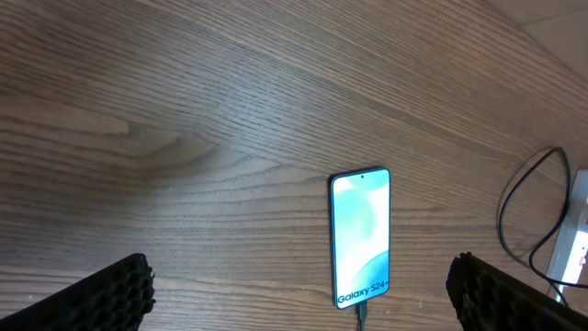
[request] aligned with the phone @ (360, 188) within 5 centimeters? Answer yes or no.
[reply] No.
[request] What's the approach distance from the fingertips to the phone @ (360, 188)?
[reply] 20.4 centimeters forward.
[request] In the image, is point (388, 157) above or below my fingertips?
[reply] Above.
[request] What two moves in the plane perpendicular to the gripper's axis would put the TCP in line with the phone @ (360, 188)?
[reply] 7.0 centimeters right, 8.8 centimeters down.
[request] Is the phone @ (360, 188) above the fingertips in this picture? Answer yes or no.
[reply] Yes.
